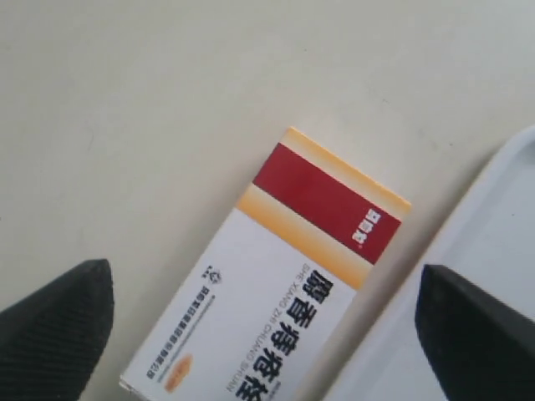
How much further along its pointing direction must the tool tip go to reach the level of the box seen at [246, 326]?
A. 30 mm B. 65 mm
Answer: A
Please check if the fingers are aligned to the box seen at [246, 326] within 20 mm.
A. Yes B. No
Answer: B
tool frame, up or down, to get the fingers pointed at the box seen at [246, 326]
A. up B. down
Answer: B
